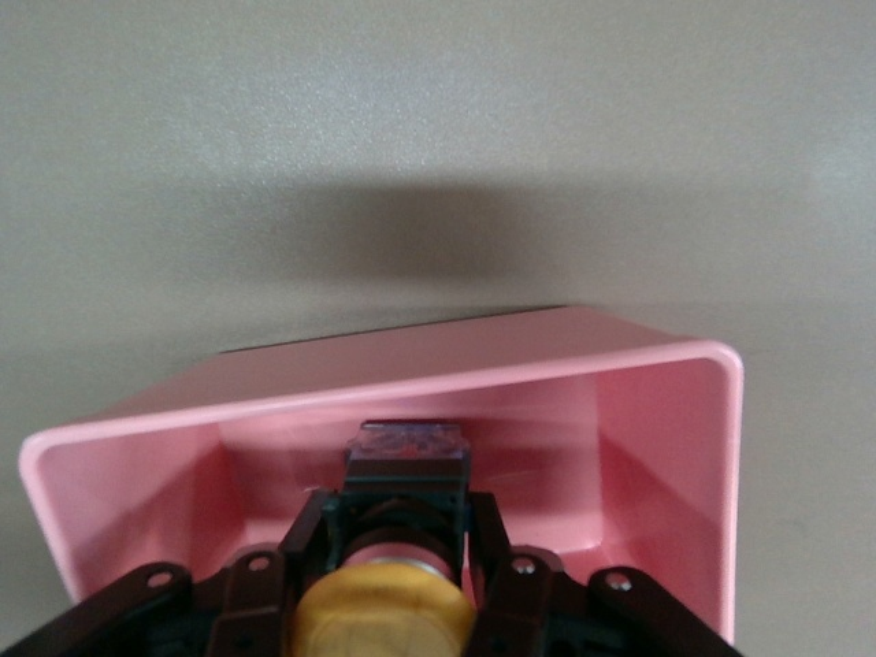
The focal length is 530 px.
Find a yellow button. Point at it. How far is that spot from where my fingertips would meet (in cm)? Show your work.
Where the fingertips would meet: pixel (406, 523), depth ≈ 16.4 cm
Yellow button: pixel (388, 617), depth ≈ 9.8 cm
Ahead = object depth - fingertip depth = 9.8 - 16.4 = -6.6 cm
Right of the fingertips ≈ 0.1 cm
Down from the fingertips ≈ -0.6 cm
Distance = √(ahead² + right² + down²) = √((-6.6)² + 0.1² + (-0.6)²) = 6.6 cm
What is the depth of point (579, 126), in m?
0.163
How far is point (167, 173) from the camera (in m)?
0.161
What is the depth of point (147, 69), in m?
0.153
